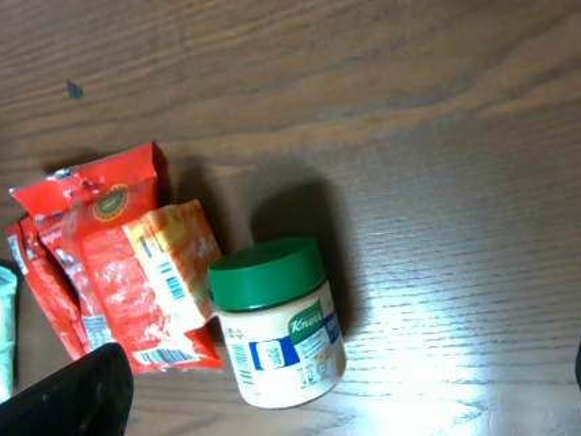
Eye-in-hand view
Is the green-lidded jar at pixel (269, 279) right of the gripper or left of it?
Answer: Left
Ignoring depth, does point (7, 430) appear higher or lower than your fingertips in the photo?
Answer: Lower
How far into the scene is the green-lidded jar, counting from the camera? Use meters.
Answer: Approx. 0.232m
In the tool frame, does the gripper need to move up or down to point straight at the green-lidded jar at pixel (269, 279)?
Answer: Down
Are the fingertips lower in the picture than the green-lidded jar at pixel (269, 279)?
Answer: Yes
